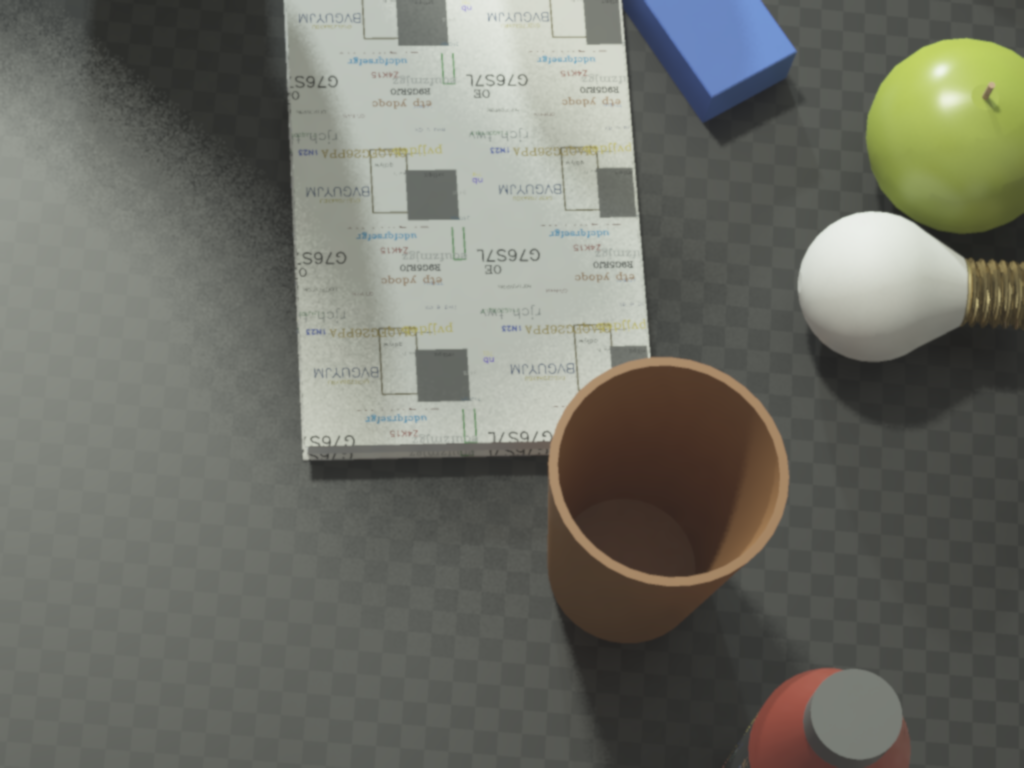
how far away is the bottle located at (x=827, y=725) from the camera in this shot
A rough figure will do.
=> Approximately 1.1 m.
how far away is the cup located at (x=658, y=494) from the camera in this shot
A rough figure will do.
=> Approximately 1.2 m.
how far away is the bulb located at (x=899, y=288) from the camera in this shot
A rough figure will do.
=> Approximately 1.2 m.
how far away is the surface at (x=454, y=51) from the camera in this shot
A rough figure will do.
=> Approximately 1.3 m.
how far away is the surface at (x=521, y=96) from the camera in this shot
A rough figure will do.
=> Approximately 1.3 m.
